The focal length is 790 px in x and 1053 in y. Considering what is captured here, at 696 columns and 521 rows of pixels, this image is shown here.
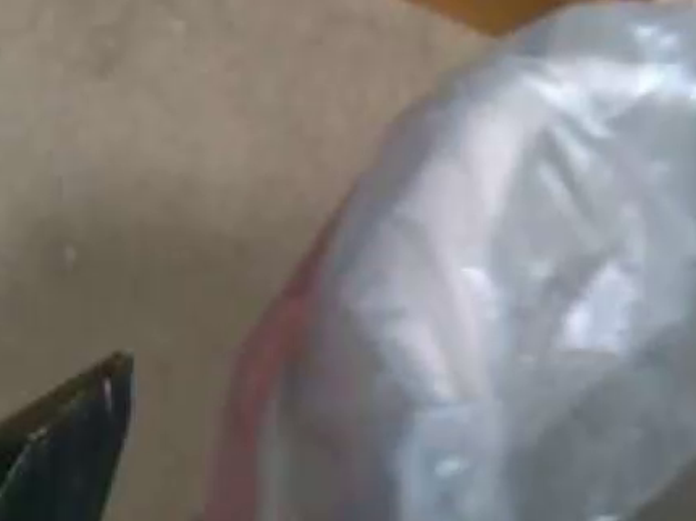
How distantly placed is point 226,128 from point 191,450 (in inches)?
5.30

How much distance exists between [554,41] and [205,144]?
0.297 metres

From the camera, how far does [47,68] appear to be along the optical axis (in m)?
0.400

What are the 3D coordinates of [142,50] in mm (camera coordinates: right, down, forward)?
(-105, -80, 420)

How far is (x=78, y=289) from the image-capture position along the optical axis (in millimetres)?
371

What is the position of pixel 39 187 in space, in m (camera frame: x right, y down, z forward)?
(-0.145, -0.025, 0.382)

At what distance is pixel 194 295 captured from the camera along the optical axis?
38.9 cm

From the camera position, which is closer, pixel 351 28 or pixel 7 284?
pixel 7 284

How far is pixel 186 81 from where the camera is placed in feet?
1.390

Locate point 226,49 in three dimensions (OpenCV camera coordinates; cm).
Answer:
(-6.5, -8.4, 43.7)

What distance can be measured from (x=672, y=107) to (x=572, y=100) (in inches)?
0.81

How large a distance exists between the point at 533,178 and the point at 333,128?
1.034ft

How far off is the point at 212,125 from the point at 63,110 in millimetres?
72

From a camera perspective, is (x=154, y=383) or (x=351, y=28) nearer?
(x=154, y=383)

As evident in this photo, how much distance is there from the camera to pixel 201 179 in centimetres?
41.1

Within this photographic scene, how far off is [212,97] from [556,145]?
1.017ft

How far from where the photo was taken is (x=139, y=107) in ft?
1.347

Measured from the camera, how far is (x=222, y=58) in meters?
0.435

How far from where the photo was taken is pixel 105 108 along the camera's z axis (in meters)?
0.404

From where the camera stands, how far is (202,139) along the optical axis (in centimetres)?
41.8
